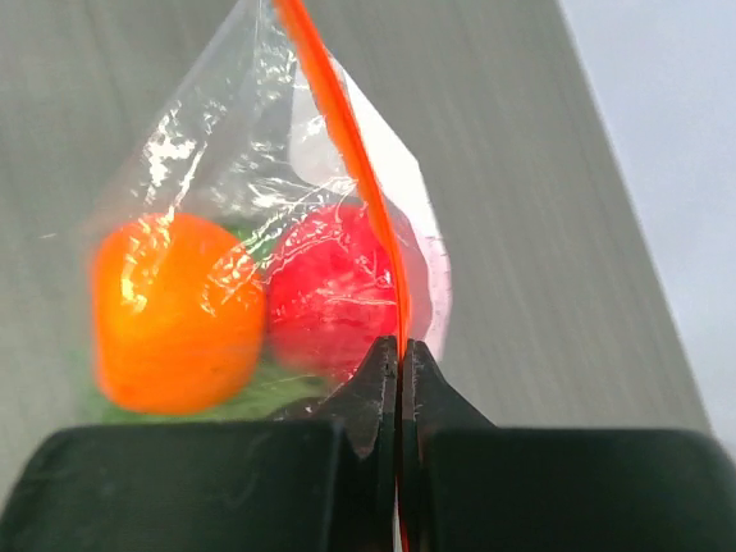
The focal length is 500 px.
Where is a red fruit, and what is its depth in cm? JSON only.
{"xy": [330, 293], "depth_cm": 17.9}
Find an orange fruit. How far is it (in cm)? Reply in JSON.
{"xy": [177, 295], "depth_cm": 17.3}
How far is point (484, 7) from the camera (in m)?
0.493
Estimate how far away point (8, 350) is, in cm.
25.7
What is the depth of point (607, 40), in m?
0.532
